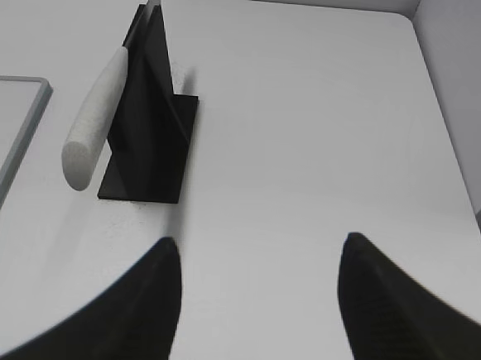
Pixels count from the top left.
Prompt: Wider than 0.049 m? I mean the knife handle located at [88, 132]. Format: JSON
Response: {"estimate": false}

Prompt: What is the distance between the black stand located at [151, 130] and the knife handle located at [88, 132], measured point to point, in metres? Format: JSON
Response: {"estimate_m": 0.137}

